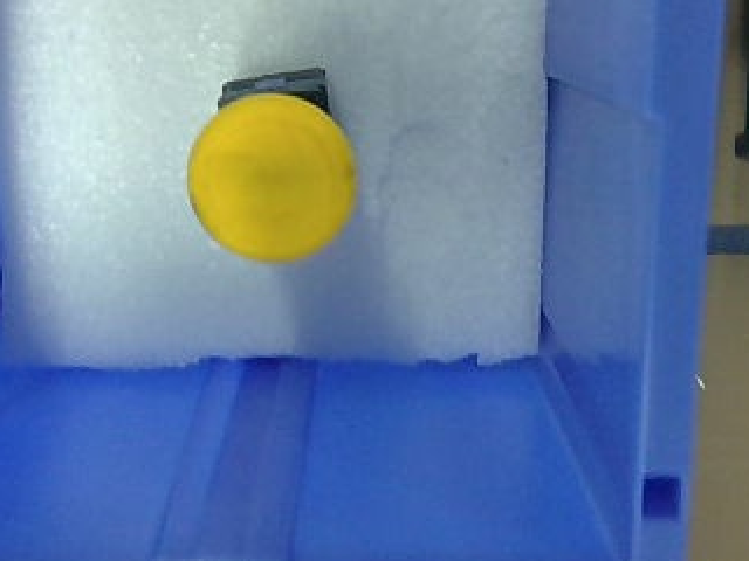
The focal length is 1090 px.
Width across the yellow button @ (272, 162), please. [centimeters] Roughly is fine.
4cm.
